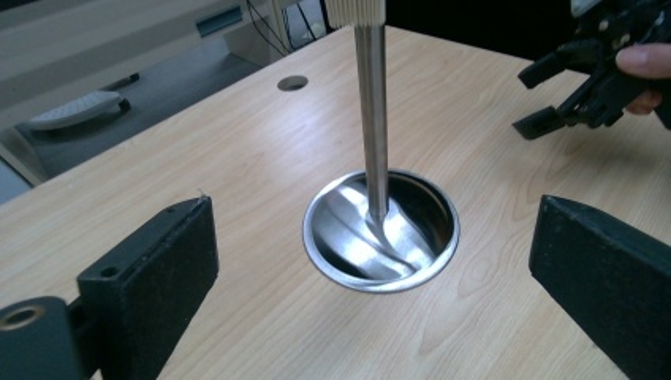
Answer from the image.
Prompt: How far does the camera sit from the spot at 429,200 in centimetres? Format: JSON
Response: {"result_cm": 33.8}

Prompt: how far between the spot at 231,347 and the spot at 238,46
(in centimetres) Format: JSON
Response: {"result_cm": 211.1}

Prompt: What's the camera's distance to the spot at 18,70 in centimetres? Format: JSON
Response: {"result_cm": 109.6}

Prompt: How far does the camera sit from the spot at 598,94 in centimetres? Format: JSON
Response: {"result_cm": 27.4}

Prompt: Judge whether the spot at 201,364 lies more than 35 cm away from the camera. Format: JSON
Response: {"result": false}

Prompt: Could you estimate how far the spot at 231,347 is from the camera in centimetres? Format: JSON
Response: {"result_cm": 26.3}

Prompt: i need the depth for the spot at 238,46
(in centimetres) Format: JSON
Response: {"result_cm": 206.3}

